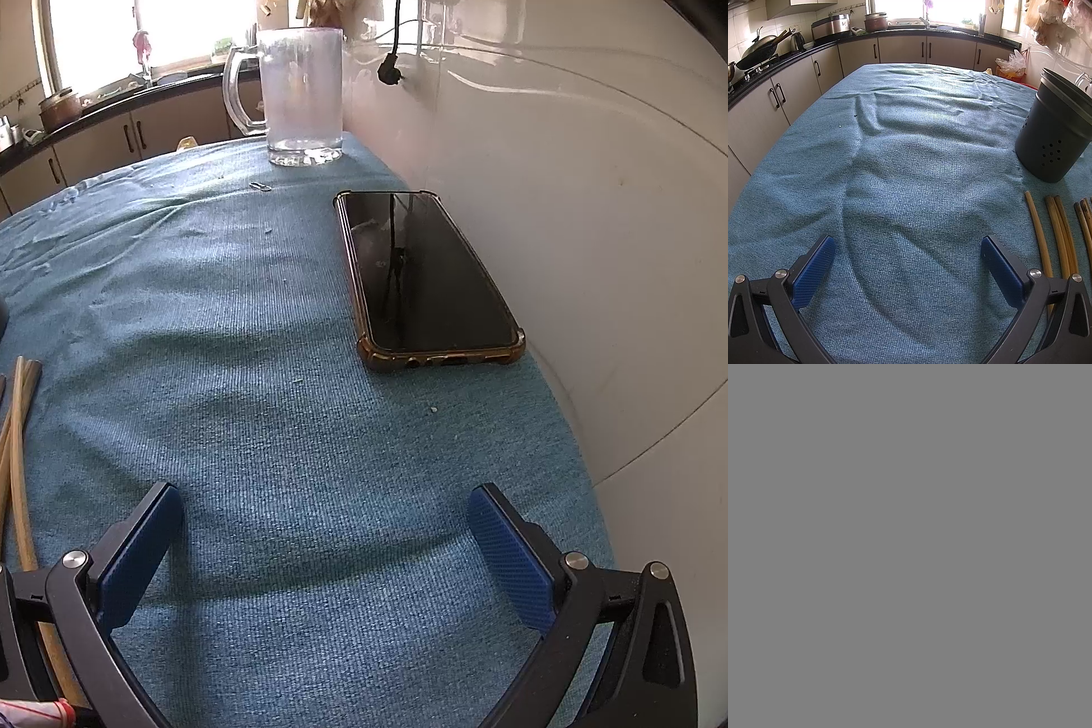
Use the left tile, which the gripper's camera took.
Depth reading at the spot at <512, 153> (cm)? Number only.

27.3

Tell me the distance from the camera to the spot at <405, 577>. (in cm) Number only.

9.4

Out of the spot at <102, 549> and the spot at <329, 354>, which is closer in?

spot at <102, 549>

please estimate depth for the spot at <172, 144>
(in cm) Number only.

97.0

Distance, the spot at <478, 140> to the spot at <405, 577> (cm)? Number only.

40.8

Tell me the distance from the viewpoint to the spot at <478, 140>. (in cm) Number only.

31.6

